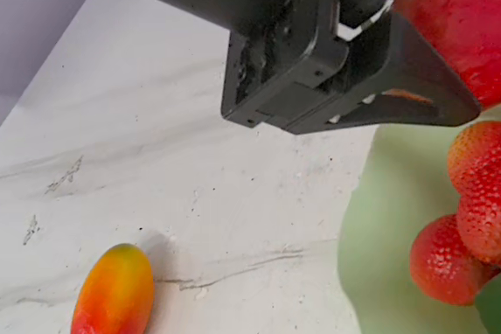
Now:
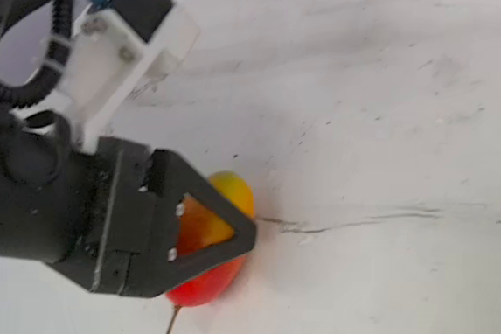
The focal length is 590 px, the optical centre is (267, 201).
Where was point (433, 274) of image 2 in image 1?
[300, 305]
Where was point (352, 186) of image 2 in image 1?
[235, 240]
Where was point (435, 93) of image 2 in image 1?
[296, 151]
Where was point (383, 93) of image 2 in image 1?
[256, 156]
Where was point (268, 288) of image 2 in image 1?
out of view
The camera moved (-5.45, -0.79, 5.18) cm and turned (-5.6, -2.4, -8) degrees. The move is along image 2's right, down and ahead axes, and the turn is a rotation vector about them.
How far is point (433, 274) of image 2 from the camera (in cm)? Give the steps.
In image 1: (300, 305)
Lens distortion: small, but non-square pixels can throw off triangulation
Depth ≈ 29.5 cm
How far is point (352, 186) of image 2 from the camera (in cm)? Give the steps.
In image 1: (235, 240)
Lens distortion: small
Without the rotation = (235, 240) rotated by (5.6, 2.4, 8) degrees = (259, 179)
Disparity in x = 259 - 352 = -93 px
Pixels from centre = 259 - 267 = -8 px
Depth = (focal length * move right - pixels from centre * move ahead) / disparity = (590 * (-5.45) - (-8) * 5.18) / (-93) = (-3215.5 - (-41.44)) / (-93) = -3174.06 / (-93) = 34.1 cm
